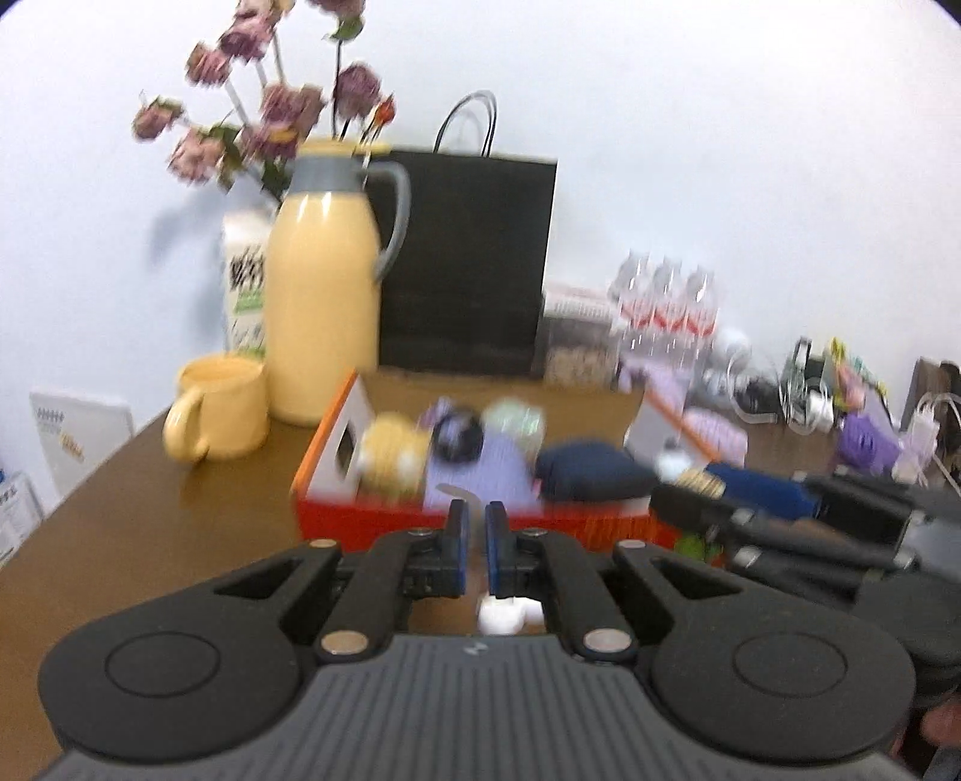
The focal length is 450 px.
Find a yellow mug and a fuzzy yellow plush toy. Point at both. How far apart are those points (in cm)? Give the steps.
Yellow mug: pixel (218, 416), depth ≈ 37.5 cm
Fuzzy yellow plush toy: pixel (391, 454), depth ≈ 32.9 cm
Offset across the image ≈ 18.4 cm
Depth offset = 37.5 − 32.9 = 4.6 cm
Total distance = √(offset across the image² + depth offset²) = √(18.4² + 4.6²) = 19.0 cm
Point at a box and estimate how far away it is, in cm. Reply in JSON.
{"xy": [635, 421], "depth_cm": 49.5}
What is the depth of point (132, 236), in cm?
63.0
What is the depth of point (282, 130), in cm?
41.3
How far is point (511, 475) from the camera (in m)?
0.330
